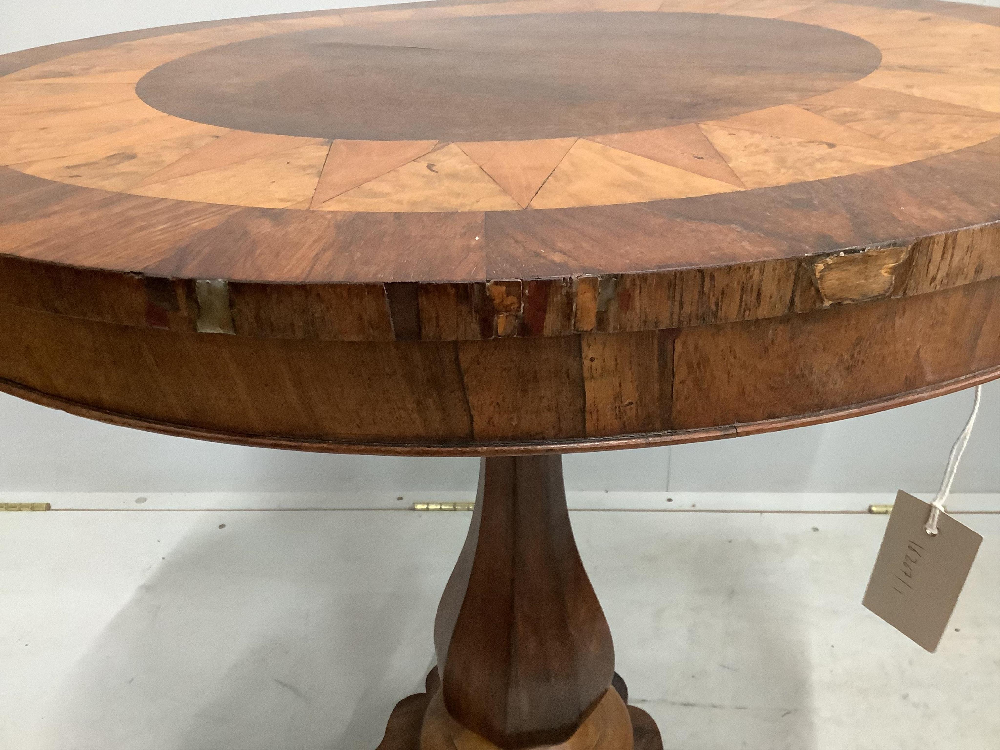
<question>need distance the triangular satinwood inlay at [675, 151] to the dark circular inlay center at [507, 73]
1: 37.1 centimeters
2: 23.1 centimeters</question>
<answer>2</answer>
<question>need distance the surface at [765, 406] to the brown paper tag at [920, 570]
1: 3.6 centimeters
2: 7.3 centimeters
3: 30.9 centimeters
4: 15.0 centimeters</question>
<answer>3</answer>
<question>need distance the string tie on tag at [952, 467] to the brass hinge at [443, 506]
1: 45.9 centimeters
2: 105.8 centimeters
3: 69.6 centimeters
4: 30.2 centimeters</question>
<answer>3</answer>
<question>need distance the surface at [353, 313] to the surface at [351, 499]
1: 97.4 centimeters
2: 185.5 centimeters</question>
<answer>1</answer>
